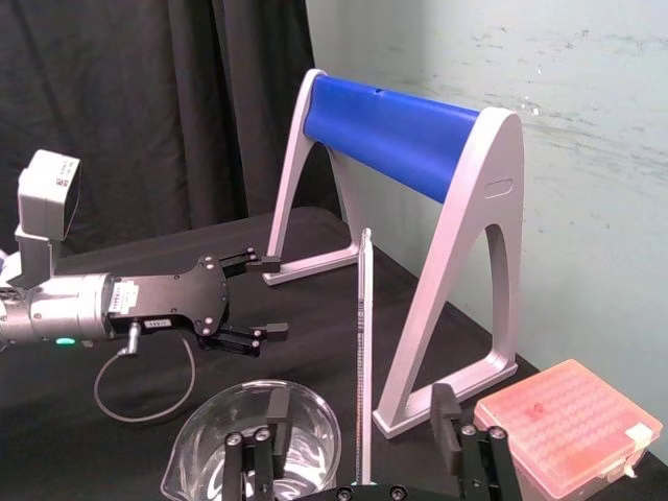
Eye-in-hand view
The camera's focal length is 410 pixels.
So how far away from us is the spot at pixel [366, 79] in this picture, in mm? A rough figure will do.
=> approx. 1063 mm
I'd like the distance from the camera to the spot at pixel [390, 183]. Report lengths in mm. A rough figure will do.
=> approx. 1083 mm
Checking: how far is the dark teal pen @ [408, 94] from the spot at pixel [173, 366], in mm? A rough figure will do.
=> not visible
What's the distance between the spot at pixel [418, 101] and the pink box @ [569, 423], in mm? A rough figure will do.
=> approx. 282 mm
